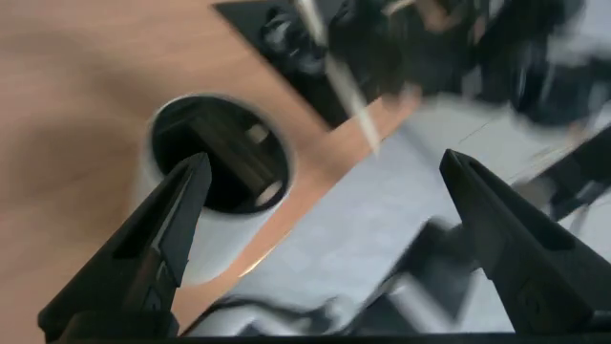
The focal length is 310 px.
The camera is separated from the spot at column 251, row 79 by 660 mm.
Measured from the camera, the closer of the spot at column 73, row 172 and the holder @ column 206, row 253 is the holder @ column 206, row 253.
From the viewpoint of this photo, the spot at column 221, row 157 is 295 mm away.
